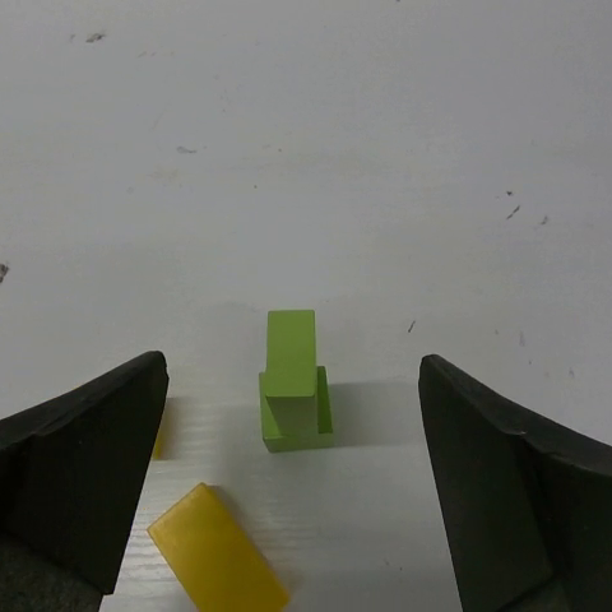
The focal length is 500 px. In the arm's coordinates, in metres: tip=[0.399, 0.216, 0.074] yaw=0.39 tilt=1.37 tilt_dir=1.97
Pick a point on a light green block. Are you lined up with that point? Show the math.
Light green block: at (291, 355)
Spot straight below the gripper: (289, 366)
Gap right in the image ≈ 0.003 m
Gap up in the image ≈ -0.003 m
Image right, in the arm's axes = (cos(yaw), sin(yaw)) = (cos(0.39), sin(0.39)) = (0.925, 0.380)
Image up, in the arm's axes = (-sin(yaw), cos(yaw)) = (-0.380, 0.925)
Move = gap right × image right + gap up × image up = 0.003 × (0.925, 0.380) + (-0.003) × (-0.380, 0.925) = (0.004, -0.002) m
Goal = tip + move = (0.399, 0.216) + (0.004, -0.002) = (0.403, 0.214) m
Length of the move = √(0.004² + (-0.002)²) = 0.004 m
Lined up (within 0.02 m)? 0.004 < 0.02, so yes
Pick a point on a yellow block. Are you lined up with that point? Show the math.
Yellow block: at (219, 550)
Spot straight below the gripper: (289, 366)
Gap right in the image ≈ -0.029 m
Gap up in the image ≈ -0.049 m
Image right, in the arm's axes = (cos(yaw), sin(yaw)) = (cos(0.39), sin(0.39)) = (0.925, 0.380)
Image up, in the arm's axes = (-sin(yaw), cos(yaw)) = (-0.380, 0.925)
Move = gap right × image right + gap up × image up = -0.029 × (0.925, 0.380) + (-0.049) × (-0.380, 0.925) = (-0.008, -0.056) m
Goal = tip + move = (0.399, 0.216) + (-0.008, -0.056) = (0.391, 0.160) m
Length of the move = √((-0.008)² + (-0.056)²) = 0.057 m
Lined up (within 0.02 m)? 0.057 ≥ 0.02, so no
